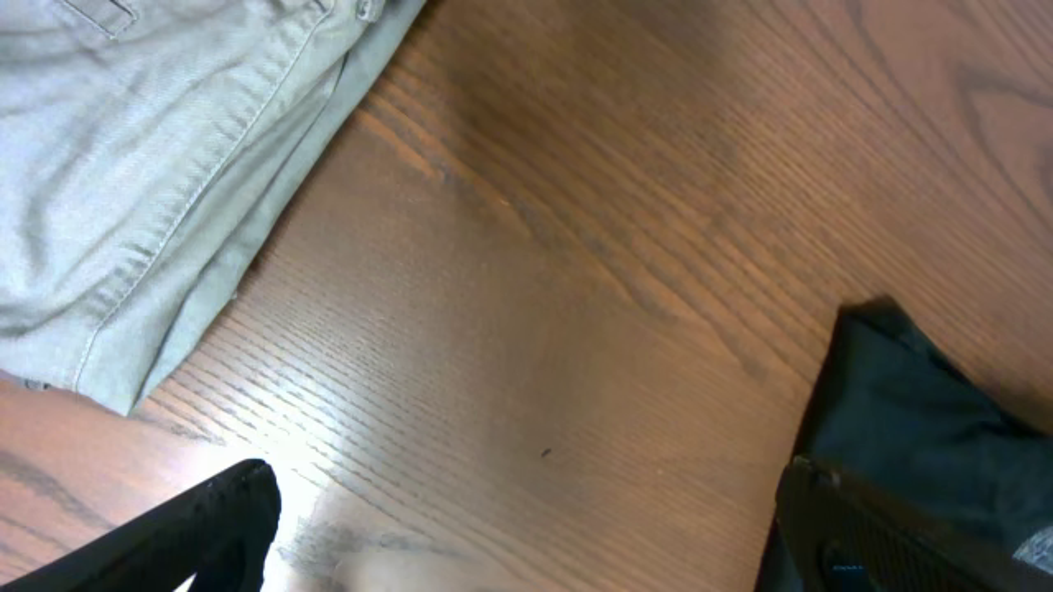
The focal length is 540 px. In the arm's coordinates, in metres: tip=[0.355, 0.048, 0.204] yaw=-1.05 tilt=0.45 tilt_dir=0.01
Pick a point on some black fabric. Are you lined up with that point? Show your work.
Black fabric: pixel (900, 425)
Going straight down, the gripper lands at: (442, 330)
Offset right in the picture ≈ 0.315 m
Offset up in the picture ≈ -0.071 m
Picture right, in the arm's axes = (cos(yaw), sin(yaw)) = (cos(-1.05), sin(-1.05)) = (0.498, -0.867)
Picture up, in the arm's axes = (-sin(yaw), cos(yaw)) = (0.867, 0.498)
Move = offset right × picture right + offset up × picture up = 0.315 × (0.498, -0.867) + (-0.071) × (0.867, 0.498) = (0.095, -0.308) m
New position = tip + move = (0.355, 0.048) + (0.095, -0.308) = (0.450, -0.260) m
Length of the move = √(0.095² + (-0.308)²) = 0.322 m
Lined up (within 0.02 m)? 0.322 ≥ 0.02, so no
